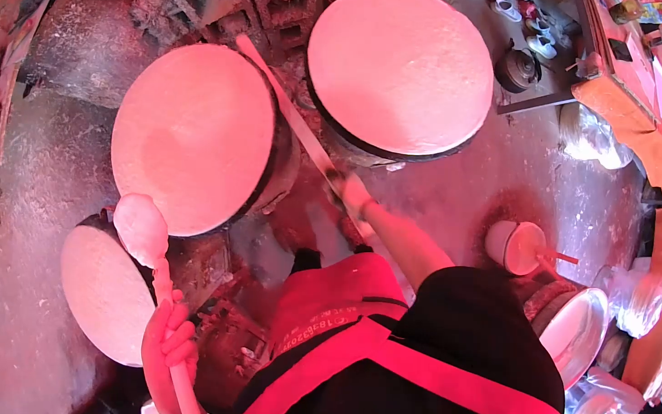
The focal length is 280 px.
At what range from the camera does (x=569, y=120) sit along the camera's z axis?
1204 mm

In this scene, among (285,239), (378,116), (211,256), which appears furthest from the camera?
(285,239)

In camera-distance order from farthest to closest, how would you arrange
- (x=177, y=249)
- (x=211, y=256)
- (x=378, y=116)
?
(x=211, y=256) → (x=177, y=249) → (x=378, y=116)

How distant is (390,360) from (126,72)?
94.3cm

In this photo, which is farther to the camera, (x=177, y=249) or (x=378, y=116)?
(x=177, y=249)

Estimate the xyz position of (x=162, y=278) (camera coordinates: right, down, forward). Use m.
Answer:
(-0.214, 0.093, 0.303)

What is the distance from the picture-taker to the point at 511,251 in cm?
113.7

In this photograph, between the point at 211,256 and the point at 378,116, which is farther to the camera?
the point at 211,256

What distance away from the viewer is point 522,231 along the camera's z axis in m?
1.113

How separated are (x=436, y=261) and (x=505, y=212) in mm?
1321

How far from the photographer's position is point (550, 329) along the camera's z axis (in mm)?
702

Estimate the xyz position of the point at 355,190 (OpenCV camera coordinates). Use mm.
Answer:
(50, -34, 574)

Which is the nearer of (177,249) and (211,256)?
(177,249)

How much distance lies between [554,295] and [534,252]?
1.291 feet

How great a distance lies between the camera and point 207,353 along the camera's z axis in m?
0.809

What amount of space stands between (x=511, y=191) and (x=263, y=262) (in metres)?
1.392

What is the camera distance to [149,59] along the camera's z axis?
2.166 ft

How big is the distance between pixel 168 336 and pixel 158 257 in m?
0.116

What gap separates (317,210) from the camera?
1.310 metres

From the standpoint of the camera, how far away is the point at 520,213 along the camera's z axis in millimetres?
1379

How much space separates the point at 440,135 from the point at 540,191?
54.48 inches

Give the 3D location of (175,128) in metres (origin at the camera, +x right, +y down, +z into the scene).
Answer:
(-0.294, -0.145, 0.453)

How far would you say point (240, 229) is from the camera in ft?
4.253
